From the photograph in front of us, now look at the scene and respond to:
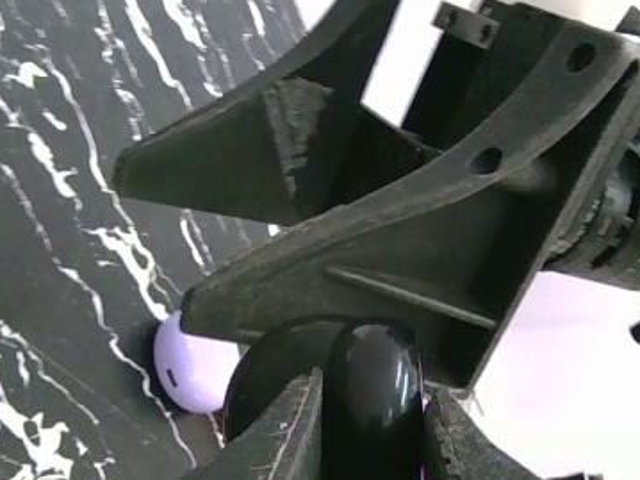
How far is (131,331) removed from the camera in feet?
1.02

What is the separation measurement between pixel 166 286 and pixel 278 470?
0.855ft

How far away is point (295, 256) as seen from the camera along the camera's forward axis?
0.541 ft

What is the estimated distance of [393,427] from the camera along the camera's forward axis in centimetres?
12.8

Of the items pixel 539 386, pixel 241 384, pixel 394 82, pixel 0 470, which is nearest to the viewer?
pixel 241 384

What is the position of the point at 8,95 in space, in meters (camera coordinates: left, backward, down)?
(0.122, -0.291, -0.056)

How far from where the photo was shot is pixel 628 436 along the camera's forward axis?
789 millimetres

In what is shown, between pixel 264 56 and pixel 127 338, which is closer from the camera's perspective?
pixel 127 338

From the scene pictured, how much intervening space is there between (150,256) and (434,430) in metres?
0.25

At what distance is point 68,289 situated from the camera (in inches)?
11.18

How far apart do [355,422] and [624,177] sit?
0.514ft

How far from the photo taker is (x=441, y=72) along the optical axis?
247 mm

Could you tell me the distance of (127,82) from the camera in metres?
0.37

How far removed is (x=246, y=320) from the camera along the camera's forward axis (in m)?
0.17

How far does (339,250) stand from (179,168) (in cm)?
8.6

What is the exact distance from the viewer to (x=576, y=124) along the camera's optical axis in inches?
6.32

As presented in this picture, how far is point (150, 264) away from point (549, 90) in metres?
0.22

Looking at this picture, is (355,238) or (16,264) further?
(16,264)

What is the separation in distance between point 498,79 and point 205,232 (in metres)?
0.22

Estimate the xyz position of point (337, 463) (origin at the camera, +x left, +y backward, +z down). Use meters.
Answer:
(-0.003, -0.130, 0.042)

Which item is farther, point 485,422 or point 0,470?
point 485,422

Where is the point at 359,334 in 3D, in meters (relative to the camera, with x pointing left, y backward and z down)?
(-0.008, -0.140, 0.019)

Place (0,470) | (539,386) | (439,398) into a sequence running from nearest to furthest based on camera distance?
(439,398), (0,470), (539,386)
